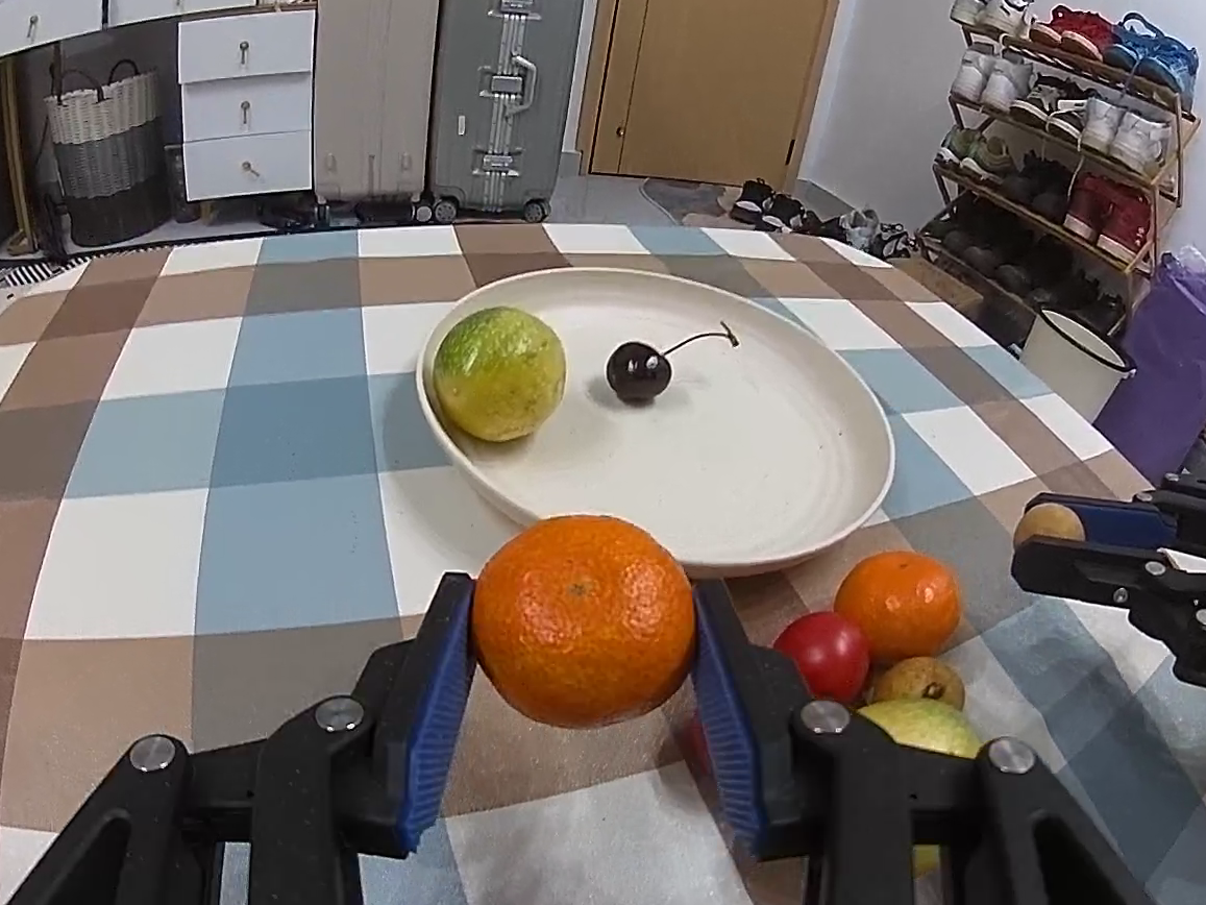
Query: As seen in the photo, which lies farther from the camera: the orange tangerine located at (586, 650) or the shoe rack located at (1071, 128)?
Result: shoe rack
Query: Please check if the yellow-green fruit located at (499, 373)'s width goes beyond 3 cm. True or false?
Result: true
Query: How wide is the orange tangerine located at (586, 650) from the gripper's point of view in centimetres?
Result: 4.0
Query: ok so the cream plate located at (706, 493) and the white bucket located at (1076, 358), which one is further away from the camera in this shot
Result: white bucket
